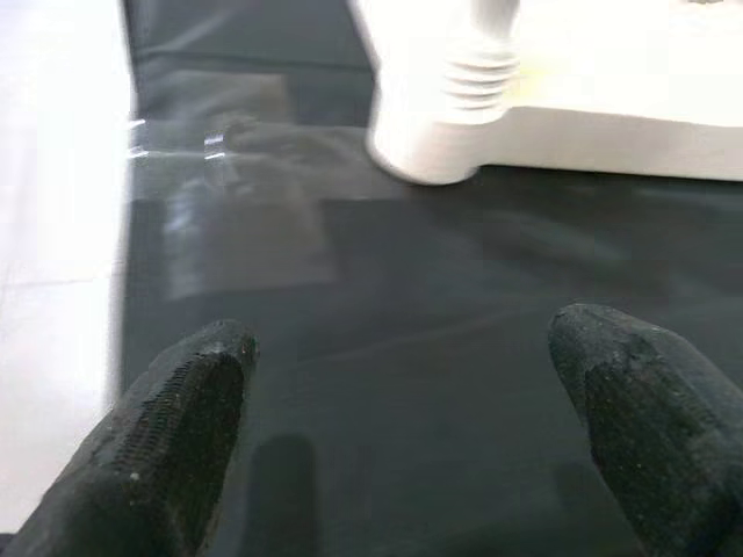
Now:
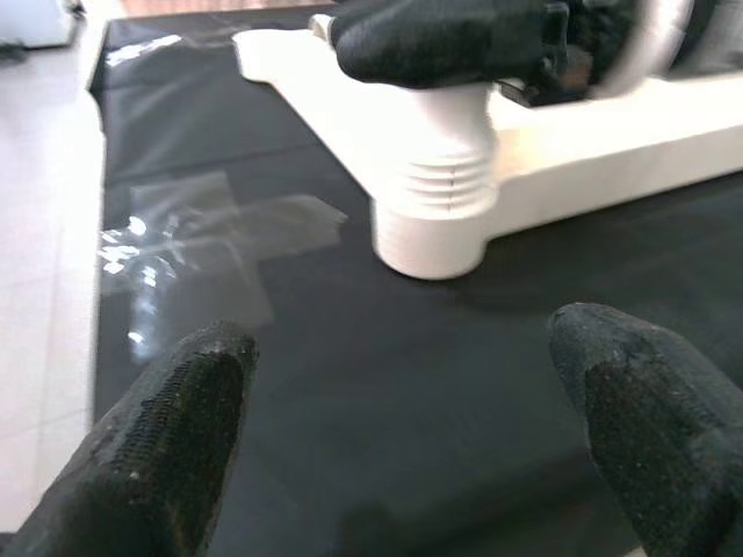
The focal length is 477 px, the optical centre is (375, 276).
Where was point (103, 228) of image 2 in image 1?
[137, 113]
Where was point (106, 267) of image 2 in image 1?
[140, 165]
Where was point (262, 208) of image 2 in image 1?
[327, 134]
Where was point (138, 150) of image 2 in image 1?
[181, 22]
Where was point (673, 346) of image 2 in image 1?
on the gripper
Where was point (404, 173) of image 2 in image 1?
moved
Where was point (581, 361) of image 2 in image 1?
on the gripper
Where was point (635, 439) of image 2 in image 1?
on the gripper
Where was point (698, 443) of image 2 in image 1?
on the gripper
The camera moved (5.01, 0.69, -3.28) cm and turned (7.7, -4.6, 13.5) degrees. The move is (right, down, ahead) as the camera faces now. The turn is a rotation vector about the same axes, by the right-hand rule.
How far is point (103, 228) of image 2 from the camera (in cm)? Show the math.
Same point in image 1: (137, 113)
Lens distortion: small
Without the rotation = (137, 113) rotated by (-7.7, 4.6, -13.5) degrees = (167, 237)
Disparity in x = 167 - 103 = 64 px
Pixels from centre = 167 - 375 = -208 px
Depth = (focal length · move right - pixels from centre · move ahead) / disparity = (477 · 5.01 - (-208) · (-3.28)) / 64 = (2389.77 - 682.24) / 64 = 1707.53 / 64 = 26.7 cm
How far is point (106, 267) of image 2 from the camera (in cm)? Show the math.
Same point in image 1: (140, 165)
Lens distortion: small
Without the rotation = (140, 165) rotated by (-7.7, 4.6, -13.5) degrees = (178, 283)
Disparity in x = 178 - 106 = 72 px
Pixels from centre = 178 - 375 = -197 px
Depth = (focal length · move right - pixels from centre · move ahead) / disparity = (477 · 5.01 - (-197) · (-3.28)) / 72 = (2389.77 - 646.16) / 72 = 1743.61 / 72 = 24.2 cm
